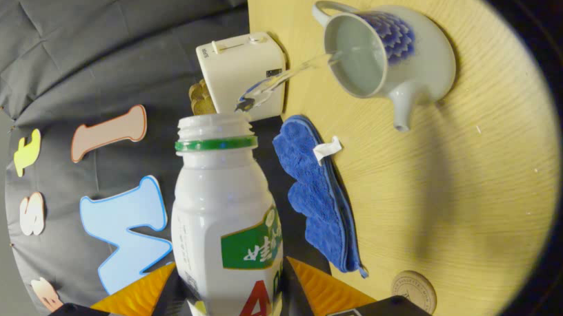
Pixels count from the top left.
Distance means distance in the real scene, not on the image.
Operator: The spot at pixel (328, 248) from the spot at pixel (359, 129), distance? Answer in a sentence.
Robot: The estimated distance from the spot at pixel (359, 129) to the spot at pixel (328, 248) is 27.2 centimeters.
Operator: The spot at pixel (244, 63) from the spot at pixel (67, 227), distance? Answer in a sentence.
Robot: The estimated distance from the spot at pixel (67, 227) to the spot at pixel (244, 63) is 74.0 centimeters.
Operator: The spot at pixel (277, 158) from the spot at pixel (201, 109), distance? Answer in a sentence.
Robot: The estimated distance from the spot at pixel (201, 109) to the spot at pixel (277, 158) is 23.1 centimeters.
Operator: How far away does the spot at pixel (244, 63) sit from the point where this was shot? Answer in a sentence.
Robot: Seen from the camera, the spot at pixel (244, 63) lies at a depth of 38.1 centimeters.
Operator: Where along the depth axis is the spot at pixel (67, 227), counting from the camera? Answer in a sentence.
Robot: The distance from the camera to the spot at pixel (67, 227) is 40.5 centimeters.
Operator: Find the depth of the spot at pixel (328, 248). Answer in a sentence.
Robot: Measured from the camera, the spot at pixel (328, 248) is 40.3 centimeters away.
